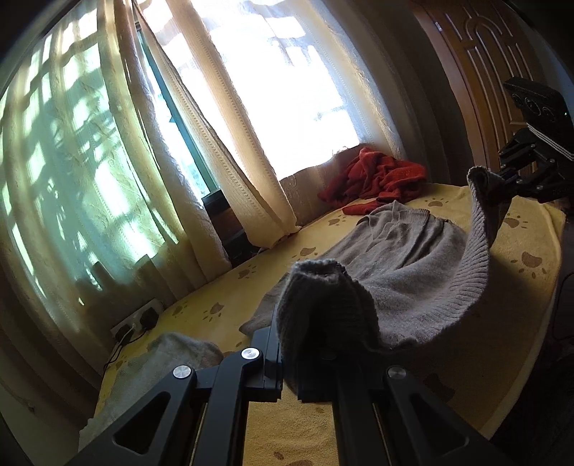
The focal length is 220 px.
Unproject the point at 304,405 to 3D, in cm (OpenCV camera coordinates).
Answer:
(1.7, 18.1, 21.6)

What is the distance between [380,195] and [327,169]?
0.204 metres

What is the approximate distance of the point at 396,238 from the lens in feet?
1.297

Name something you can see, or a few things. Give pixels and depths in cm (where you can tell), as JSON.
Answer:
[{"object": "grey sweater", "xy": [401, 258], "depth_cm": 33.8}, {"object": "bed", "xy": [531, 229]}, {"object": "power strip", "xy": [136, 322], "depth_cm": 53.8}]

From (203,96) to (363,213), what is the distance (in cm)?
52.9

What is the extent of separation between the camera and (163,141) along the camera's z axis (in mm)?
424

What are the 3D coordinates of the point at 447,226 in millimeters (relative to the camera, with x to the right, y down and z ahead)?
(313, -53, 357)

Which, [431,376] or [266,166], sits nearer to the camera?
[431,376]

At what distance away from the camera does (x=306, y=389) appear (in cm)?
6.4

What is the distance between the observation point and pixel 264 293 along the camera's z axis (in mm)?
469

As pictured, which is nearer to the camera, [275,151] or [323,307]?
[323,307]

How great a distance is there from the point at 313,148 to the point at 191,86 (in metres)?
0.433

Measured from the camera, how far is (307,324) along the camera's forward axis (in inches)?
3.06

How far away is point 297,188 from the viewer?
69.6cm

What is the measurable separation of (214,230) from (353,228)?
0.381m

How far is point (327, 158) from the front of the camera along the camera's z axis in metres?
0.702

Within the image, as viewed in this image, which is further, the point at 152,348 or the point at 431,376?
the point at 152,348

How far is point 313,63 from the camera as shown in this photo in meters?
0.556
